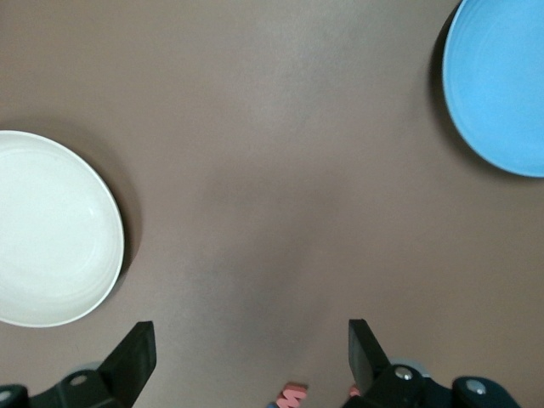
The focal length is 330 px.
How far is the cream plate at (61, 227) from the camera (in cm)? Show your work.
Real span ≈ 18.2 cm
Edge pixels: (62, 145), (62, 324)
Apparent span = 324 − 145 = 179 px
Depth = focal length × real span / apparent span = 330 × 18.2 / 179 = 33.6 cm
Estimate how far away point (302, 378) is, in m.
0.368
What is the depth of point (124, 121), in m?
0.319
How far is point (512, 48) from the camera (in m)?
0.292
